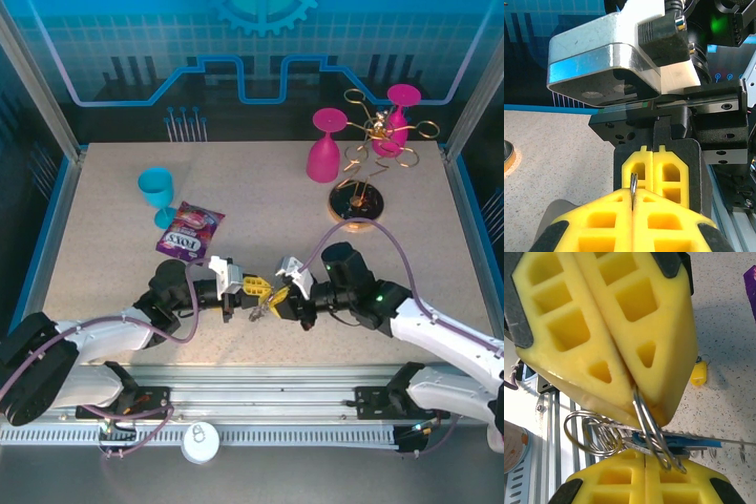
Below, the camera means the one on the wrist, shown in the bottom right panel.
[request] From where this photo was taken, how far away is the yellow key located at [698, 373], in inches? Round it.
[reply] 11 in
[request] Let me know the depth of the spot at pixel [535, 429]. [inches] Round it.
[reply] 14 in
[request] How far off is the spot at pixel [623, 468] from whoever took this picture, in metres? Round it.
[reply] 0.07 m
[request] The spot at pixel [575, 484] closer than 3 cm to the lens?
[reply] no
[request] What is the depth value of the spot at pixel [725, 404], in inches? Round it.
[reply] 10 in
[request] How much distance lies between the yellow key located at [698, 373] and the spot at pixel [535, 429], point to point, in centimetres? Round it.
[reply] 27 cm
